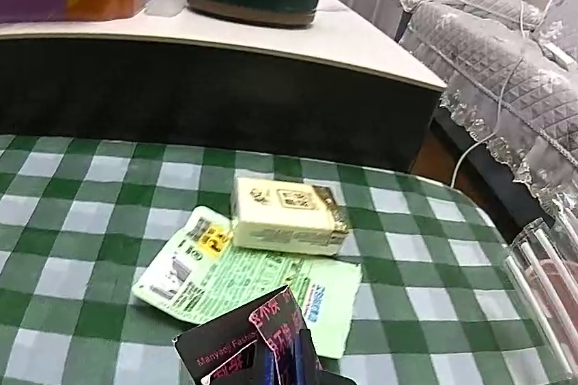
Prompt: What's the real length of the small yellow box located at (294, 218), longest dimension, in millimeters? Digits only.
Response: 75

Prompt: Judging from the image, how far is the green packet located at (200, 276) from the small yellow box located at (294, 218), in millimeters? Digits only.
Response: 69

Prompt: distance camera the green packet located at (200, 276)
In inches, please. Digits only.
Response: 9.6

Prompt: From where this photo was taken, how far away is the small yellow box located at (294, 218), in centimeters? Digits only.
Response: 26.6

